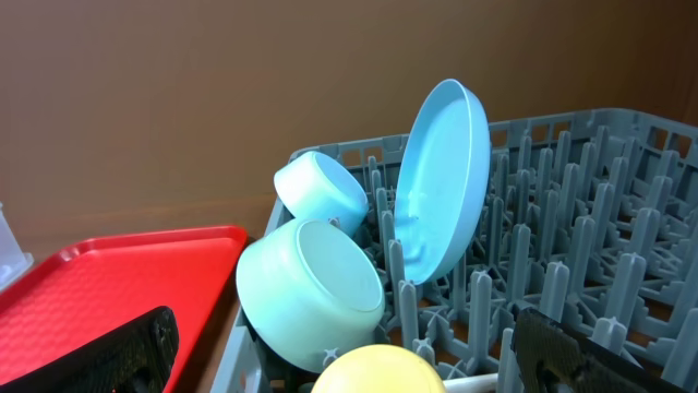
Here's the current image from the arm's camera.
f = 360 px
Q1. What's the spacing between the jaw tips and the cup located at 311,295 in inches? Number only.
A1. 5.4

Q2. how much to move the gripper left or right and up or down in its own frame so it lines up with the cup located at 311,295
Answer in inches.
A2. left: 0.9 and down: 3.2

